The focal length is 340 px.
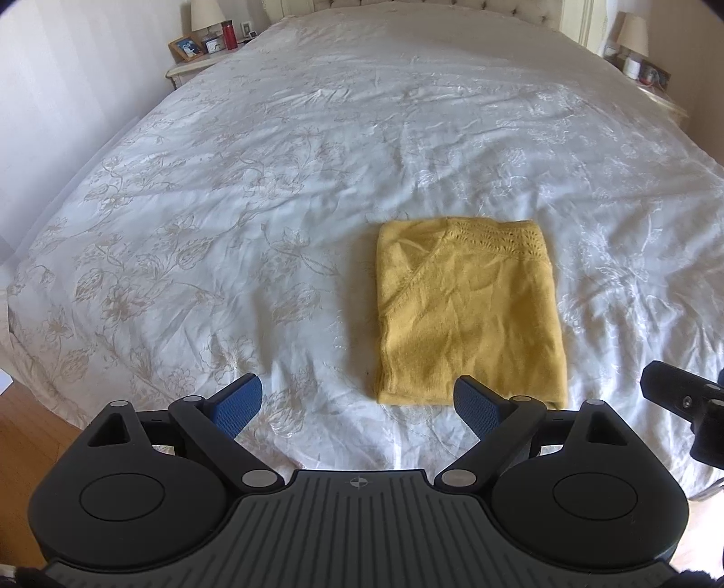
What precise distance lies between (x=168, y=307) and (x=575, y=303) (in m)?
0.469

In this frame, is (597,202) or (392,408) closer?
(392,408)

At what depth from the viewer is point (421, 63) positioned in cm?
77.5

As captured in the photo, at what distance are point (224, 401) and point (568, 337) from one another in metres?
0.330

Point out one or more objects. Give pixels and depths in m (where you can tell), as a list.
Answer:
- lamp (206, 17)
- yellow knit garment (470, 311): 0.311 m
- white bedspread (271, 180): 0.476 m
- red bottle (229, 35): 1.180 m

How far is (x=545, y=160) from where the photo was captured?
0.477 m

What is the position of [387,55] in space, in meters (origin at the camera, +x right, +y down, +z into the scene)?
(0.083, -0.751, 0.819)

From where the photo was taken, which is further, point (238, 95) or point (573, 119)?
point (238, 95)

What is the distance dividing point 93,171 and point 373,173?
59.3 cm

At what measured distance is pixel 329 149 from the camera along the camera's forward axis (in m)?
0.512

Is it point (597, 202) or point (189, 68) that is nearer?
point (597, 202)

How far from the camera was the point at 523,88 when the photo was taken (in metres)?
0.668

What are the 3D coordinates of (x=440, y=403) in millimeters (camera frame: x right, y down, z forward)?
(71, 89, 277)

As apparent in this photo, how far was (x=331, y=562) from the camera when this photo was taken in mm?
40

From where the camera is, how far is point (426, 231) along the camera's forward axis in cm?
36.7

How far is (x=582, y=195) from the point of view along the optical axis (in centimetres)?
43.1

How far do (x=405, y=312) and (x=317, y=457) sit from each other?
15.5cm

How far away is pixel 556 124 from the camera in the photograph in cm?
55.8
